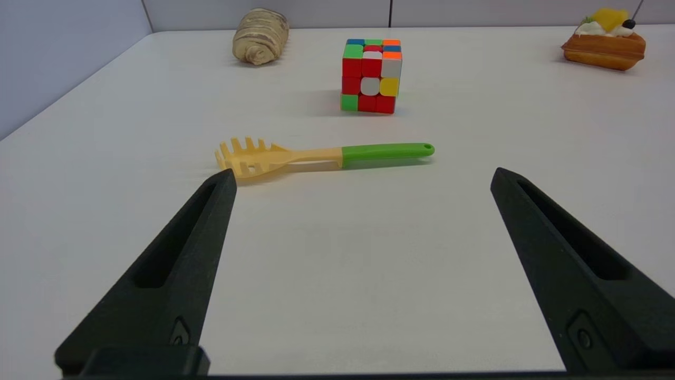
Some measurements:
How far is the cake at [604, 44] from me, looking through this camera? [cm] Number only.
41.6
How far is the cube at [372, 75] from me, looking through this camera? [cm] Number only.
32.5
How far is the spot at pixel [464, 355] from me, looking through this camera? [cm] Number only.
16.6
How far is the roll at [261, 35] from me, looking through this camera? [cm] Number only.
43.0
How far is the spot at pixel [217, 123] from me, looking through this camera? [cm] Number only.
34.3
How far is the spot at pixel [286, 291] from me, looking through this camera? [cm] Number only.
19.6
